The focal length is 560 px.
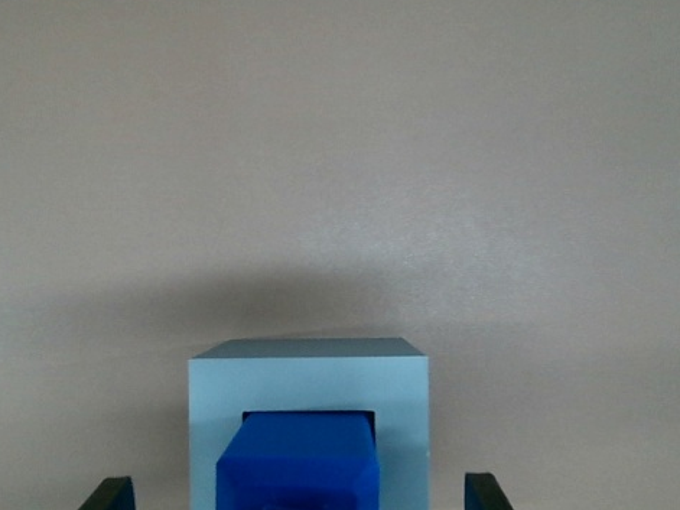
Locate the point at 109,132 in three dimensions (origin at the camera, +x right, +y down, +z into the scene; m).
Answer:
(-0.120, -0.064, 0.291)

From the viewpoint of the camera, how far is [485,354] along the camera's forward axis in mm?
282

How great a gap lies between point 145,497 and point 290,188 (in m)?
0.17

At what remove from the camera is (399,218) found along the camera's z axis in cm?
28.8

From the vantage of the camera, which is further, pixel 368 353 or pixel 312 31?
pixel 312 31

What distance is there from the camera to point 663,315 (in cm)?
28.4

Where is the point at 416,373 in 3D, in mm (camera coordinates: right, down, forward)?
(28, 44, 205)

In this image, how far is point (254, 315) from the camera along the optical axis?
284 millimetres

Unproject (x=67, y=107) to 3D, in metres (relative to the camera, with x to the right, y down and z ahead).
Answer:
(-0.142, -0.077, 0.292)

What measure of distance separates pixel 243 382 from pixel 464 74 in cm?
19.5

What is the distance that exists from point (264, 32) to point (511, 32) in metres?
0.13

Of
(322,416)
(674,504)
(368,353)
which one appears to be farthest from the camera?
(674,504)

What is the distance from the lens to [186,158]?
290 mm

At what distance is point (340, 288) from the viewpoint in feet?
0.94

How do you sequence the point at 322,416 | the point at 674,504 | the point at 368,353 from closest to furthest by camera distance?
the point at 322,416
the point at 368,353
the point at 674,504

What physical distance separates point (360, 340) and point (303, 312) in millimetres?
33

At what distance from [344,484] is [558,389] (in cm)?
17.4

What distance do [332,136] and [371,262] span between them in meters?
0.07

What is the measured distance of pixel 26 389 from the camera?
280 mm

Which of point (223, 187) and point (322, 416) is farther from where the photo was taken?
point (223, 187)

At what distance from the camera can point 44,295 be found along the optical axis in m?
0.28

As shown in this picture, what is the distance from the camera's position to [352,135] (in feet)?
0.95
